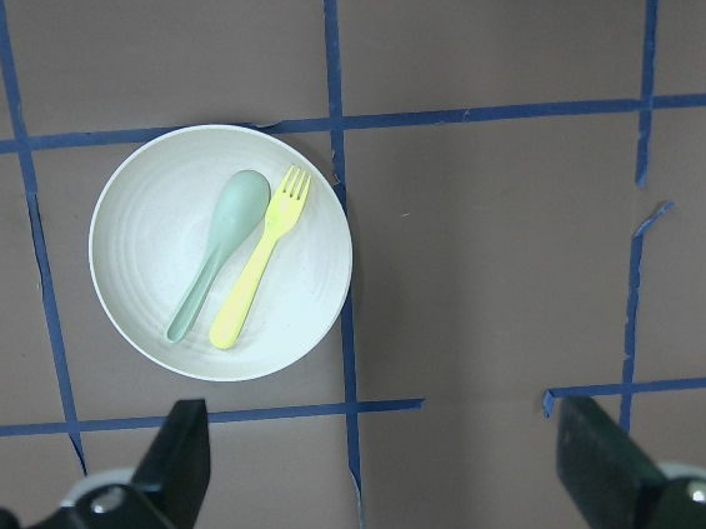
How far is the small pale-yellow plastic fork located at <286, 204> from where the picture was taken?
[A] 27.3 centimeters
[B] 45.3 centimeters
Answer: B
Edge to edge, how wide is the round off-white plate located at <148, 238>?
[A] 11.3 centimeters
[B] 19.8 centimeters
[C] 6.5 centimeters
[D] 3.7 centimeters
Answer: B
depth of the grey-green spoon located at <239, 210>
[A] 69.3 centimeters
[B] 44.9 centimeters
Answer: B
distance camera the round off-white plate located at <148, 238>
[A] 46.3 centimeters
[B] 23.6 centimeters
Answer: A
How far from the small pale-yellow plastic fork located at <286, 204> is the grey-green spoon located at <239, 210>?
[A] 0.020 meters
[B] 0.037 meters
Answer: B
